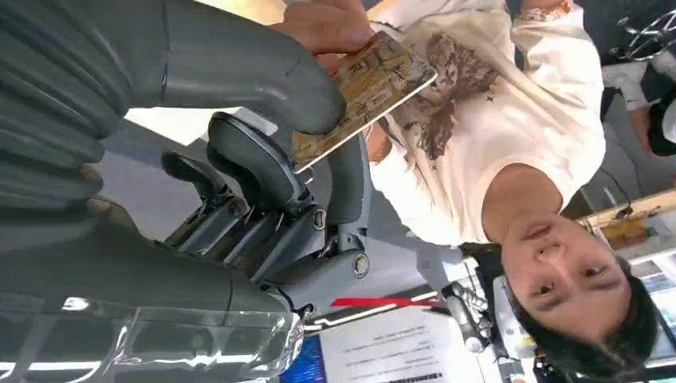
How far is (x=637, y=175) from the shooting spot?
199.3cm

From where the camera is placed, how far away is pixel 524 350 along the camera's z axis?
5.375 feet

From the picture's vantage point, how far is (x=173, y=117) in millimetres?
617

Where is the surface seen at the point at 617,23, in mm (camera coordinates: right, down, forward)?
(1399, -856, 1713)

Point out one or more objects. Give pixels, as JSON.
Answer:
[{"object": "gold patterned card", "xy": [368, 86]}]

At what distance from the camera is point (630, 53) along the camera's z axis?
1929mm

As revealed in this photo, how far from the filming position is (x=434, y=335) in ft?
22.754

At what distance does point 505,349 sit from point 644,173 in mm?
1340

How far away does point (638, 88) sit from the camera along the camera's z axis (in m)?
1.914

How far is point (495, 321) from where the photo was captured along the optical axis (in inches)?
68.58

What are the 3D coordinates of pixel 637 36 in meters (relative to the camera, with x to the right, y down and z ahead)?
(1.586, -0.838, 1.815)

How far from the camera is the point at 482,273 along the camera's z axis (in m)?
1.871
